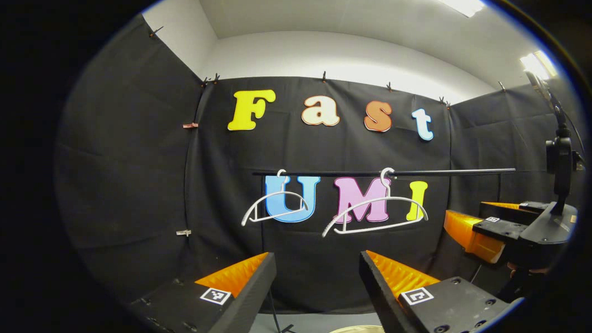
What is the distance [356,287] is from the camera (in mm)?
850

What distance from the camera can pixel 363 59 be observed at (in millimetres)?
1203

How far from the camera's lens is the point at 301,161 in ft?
3.326

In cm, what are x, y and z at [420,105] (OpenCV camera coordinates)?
(93.2, -54.6, 103.7)

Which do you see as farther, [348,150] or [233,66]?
[233,66]

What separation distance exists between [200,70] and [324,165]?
1437 millimetres

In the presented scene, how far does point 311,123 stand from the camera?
3.410 ft

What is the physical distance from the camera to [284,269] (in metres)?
0.914

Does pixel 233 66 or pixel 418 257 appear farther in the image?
pixel 233 66

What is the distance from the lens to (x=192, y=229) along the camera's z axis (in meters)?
0.943

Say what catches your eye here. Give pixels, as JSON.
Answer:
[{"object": "thin black metal rail", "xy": [452, 172]}]

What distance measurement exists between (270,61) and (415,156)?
1376 mm

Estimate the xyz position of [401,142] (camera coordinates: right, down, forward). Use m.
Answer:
(0.691, -0.184, 1.011)

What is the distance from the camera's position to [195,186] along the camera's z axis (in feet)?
3.249

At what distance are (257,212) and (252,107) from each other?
0.736 m

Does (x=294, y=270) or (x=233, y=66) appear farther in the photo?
(x=233, y=66)

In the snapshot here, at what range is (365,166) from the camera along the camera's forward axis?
0.967 metres

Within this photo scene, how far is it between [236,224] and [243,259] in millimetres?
274
